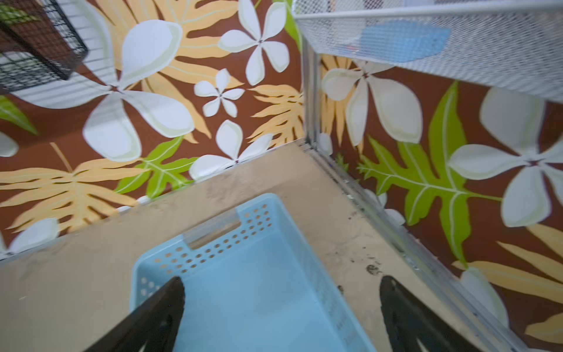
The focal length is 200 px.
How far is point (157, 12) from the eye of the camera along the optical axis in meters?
0.309

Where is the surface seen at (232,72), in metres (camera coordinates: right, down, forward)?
(-0.098, -0.198, 0.405)

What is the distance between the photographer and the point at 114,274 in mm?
342

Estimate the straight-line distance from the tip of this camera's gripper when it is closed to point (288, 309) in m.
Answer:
0.219

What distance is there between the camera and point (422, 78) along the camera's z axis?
0.254 metres

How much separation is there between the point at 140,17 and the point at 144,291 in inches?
14.60

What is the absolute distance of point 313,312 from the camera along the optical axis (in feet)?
0.884

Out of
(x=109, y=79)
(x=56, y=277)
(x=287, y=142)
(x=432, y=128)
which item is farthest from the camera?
(x=287, y=142)

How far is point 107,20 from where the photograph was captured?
0.953 ft

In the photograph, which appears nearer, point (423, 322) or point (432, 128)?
point (423, 322)

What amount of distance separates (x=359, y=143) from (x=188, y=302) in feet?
1.337

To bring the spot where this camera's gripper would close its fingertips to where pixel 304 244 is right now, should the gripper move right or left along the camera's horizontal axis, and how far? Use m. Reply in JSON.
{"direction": "right", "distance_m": 0.030}

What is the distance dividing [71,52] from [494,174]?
1.863 feet

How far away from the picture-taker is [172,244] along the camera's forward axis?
0.885ft

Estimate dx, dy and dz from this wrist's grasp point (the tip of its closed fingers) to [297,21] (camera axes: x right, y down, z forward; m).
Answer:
(0.017, -0.196, 0.104)

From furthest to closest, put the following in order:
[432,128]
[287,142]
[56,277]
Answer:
[287,142] > [56,277] > [432,128]

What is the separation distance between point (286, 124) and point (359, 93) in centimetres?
21.1

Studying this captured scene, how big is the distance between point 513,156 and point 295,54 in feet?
1.286

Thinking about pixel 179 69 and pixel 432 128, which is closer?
pixel 432 128

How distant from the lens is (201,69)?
37.9cm

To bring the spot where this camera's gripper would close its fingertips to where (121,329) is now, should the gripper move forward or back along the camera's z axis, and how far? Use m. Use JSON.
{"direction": "back", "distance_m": 0.031}

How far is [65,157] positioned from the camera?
1.194ft

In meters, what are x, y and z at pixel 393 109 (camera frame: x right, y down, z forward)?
(0.179, -0.097, 0.312)

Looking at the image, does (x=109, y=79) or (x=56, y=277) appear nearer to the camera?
(x=109, y=79)

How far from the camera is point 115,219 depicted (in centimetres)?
42.7

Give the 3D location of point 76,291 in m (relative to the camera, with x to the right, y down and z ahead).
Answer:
(-0.343, 0.181, 0.331)

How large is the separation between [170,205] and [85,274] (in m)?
0.169
